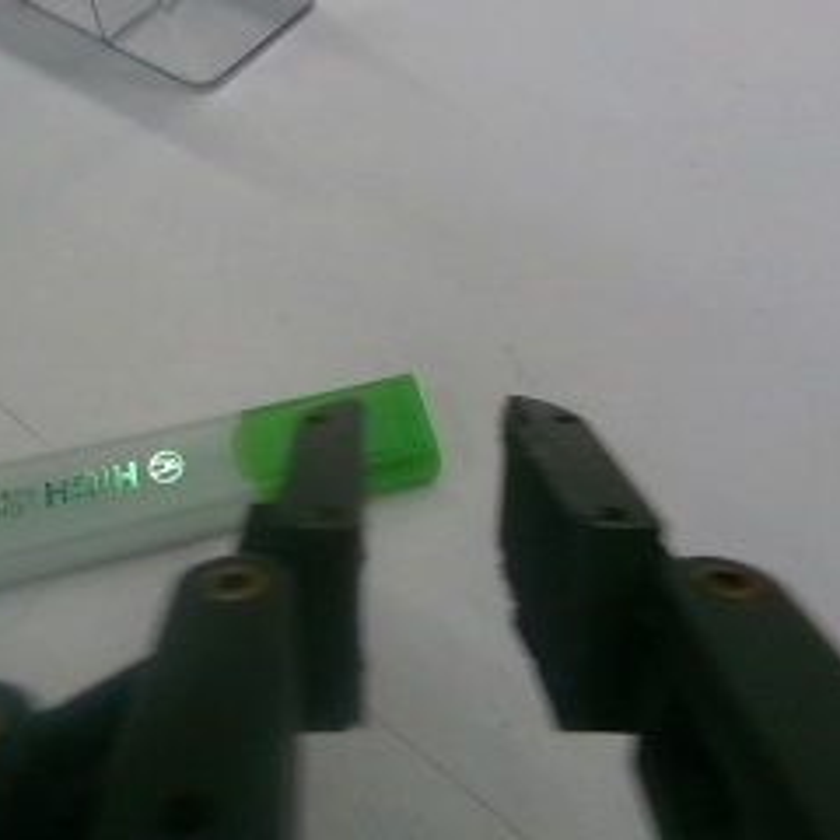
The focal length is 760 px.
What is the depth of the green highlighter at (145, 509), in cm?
15.6
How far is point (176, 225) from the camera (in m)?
0.21
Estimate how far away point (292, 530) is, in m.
0.08
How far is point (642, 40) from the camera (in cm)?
24.1
